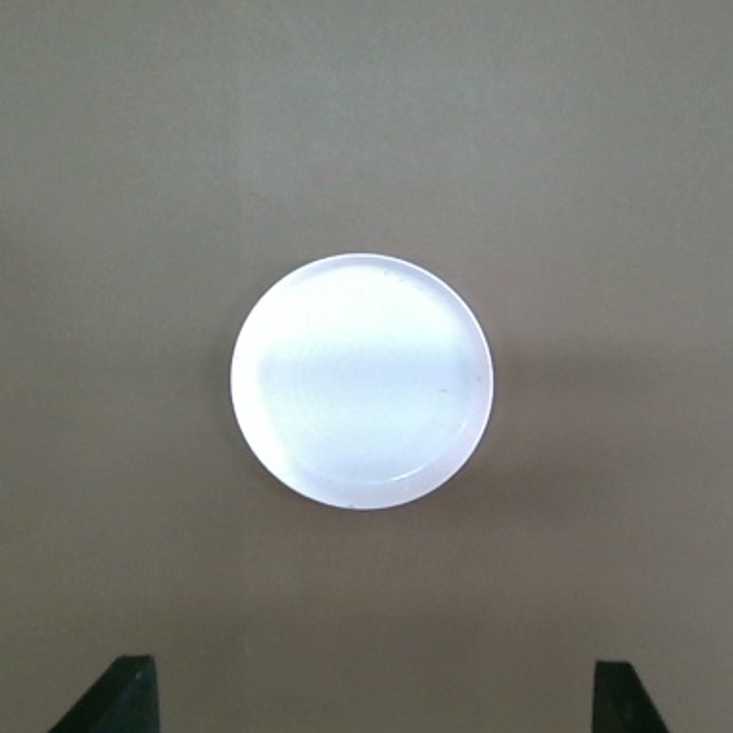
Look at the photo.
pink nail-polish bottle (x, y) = no pink nail-polish bottle in view
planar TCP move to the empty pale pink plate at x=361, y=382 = 3.7 centimetres left, 3.4 centimetres up
